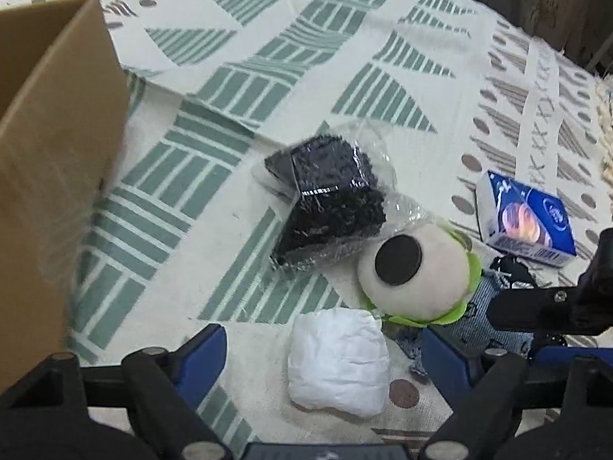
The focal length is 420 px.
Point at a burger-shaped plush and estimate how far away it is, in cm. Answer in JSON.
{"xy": [421, 277], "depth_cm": 18.1}
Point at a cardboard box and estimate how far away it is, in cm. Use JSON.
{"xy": [37, 72], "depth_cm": 12.1}
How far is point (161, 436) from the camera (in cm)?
6.4
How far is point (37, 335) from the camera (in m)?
0.126
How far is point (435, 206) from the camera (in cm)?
25.3
